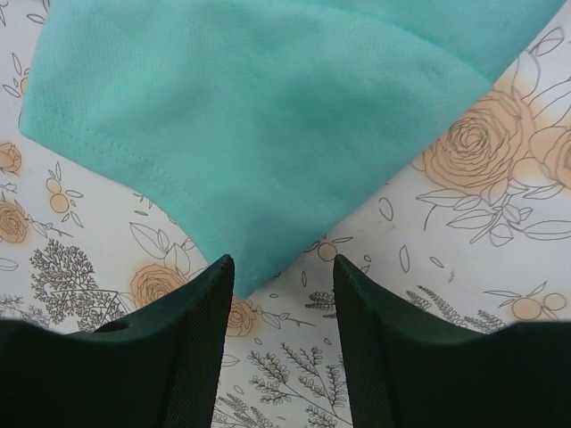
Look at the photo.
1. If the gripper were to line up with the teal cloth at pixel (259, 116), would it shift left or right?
left
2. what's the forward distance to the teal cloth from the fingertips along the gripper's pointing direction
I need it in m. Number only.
0.052
